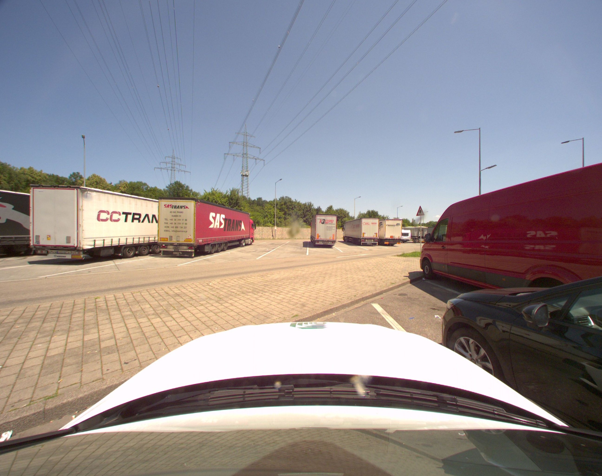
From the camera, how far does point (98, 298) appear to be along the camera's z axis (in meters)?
4.97

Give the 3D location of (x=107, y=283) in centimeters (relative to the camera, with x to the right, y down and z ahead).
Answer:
(-663, 155, 756)

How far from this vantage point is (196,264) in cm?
1300

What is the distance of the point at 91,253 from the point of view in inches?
562

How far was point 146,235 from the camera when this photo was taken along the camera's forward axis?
16.0m

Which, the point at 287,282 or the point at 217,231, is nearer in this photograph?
the point at 287,282

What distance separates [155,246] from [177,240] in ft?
11.8

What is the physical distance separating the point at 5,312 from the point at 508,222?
381 inches

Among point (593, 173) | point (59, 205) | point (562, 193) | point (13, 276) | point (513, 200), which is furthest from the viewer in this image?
point (59, 205)

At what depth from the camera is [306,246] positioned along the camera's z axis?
96.9 ft

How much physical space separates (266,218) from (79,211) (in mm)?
39167

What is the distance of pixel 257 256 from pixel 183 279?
9088mm

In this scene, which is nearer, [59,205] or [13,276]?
[13,276]

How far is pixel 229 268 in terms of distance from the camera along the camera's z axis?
10.9 metres

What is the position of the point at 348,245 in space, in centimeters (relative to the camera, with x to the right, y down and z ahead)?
(645, 125, 3344)

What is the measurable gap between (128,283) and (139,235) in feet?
32.1

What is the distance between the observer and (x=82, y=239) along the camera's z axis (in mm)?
11562

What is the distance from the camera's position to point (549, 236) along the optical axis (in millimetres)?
3692

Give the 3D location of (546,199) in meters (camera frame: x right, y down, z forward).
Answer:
(4.07, -0.61, 3.80)

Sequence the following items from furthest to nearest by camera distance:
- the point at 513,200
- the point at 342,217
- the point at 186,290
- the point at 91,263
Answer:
1. the point at 342,217
2. the point at 91,263
3. the point at 186,290
4. the point at 513,200

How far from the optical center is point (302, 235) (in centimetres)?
5461

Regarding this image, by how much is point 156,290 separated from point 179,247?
10747 millimetres

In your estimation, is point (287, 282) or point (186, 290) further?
point (287, 282)
